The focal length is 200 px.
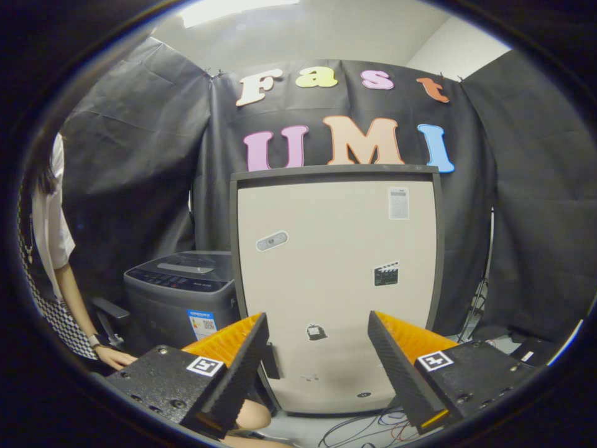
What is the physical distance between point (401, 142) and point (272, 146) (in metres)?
0.565

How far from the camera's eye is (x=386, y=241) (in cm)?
29.4

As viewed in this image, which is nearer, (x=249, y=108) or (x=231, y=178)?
(x=231, y=178)

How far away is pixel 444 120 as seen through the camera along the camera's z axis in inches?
28.51

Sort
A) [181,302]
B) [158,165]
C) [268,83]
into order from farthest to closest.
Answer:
1. [268,83]
2. [158,165]
3. [181,302]

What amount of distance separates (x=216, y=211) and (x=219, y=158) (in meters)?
0.278

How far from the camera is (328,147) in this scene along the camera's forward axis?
0.777m

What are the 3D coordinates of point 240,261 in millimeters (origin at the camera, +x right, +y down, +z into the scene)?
(-95, 68, 317)

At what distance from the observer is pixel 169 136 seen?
25.49 inches

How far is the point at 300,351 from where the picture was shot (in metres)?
0.296

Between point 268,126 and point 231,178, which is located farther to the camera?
point 268,126

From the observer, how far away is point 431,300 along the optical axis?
280 millimetres

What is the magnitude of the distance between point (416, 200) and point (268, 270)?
27.2 cm

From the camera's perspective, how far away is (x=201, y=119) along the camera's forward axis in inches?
30.99

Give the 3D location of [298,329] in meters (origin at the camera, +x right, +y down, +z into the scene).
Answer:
(-0.004, 0.203, 0.302)

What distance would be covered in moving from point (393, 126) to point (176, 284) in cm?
101.2

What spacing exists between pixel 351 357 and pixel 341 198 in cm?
32.3

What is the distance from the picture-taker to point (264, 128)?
0.827 m

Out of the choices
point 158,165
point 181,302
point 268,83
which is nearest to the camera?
point 181,302

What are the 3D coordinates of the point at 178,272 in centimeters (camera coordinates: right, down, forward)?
(-33.6, 14.6, 48.2)

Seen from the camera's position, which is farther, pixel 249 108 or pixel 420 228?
pixel 249 108

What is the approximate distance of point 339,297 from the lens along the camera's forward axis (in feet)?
0.977

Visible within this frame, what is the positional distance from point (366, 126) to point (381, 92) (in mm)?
289
